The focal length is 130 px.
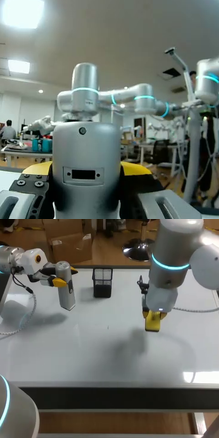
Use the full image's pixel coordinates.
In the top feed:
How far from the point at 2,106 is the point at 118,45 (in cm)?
441.9

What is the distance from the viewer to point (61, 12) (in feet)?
4.366

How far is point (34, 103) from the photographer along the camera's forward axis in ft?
13.962

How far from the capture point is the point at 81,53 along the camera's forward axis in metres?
2.420

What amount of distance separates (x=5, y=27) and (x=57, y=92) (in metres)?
3.130

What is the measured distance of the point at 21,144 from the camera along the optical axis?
1.311m

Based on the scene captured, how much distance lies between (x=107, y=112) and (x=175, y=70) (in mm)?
3267

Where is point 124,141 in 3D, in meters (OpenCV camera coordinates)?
(0.570, 1.135, 4.379)

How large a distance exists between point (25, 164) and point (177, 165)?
3.796 m

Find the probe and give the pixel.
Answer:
[86, 183]

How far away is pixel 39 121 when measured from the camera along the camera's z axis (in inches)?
58.03

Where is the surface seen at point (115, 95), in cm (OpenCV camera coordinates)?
(4.5, -9.6, 85.5)

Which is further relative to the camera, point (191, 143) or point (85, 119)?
point (191, 143)

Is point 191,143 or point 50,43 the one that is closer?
point 191,143

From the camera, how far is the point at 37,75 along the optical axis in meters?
3.148

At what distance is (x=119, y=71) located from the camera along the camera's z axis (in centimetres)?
321.2

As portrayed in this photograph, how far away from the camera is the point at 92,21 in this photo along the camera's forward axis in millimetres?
1614

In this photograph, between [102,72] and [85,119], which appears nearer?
[85,119]
